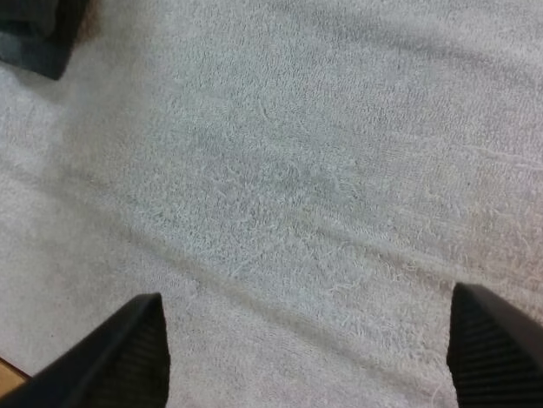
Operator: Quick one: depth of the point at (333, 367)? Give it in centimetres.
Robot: Close to 37.0cm.
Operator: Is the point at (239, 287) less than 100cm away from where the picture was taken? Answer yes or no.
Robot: Yes
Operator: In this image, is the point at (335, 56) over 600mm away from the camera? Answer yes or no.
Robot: No
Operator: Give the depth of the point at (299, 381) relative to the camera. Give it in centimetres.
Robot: Somewhere near 37.8cm.
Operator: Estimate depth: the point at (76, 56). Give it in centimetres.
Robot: I'd say 52.1cm.
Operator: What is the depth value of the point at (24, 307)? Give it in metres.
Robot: 0.493m or so.
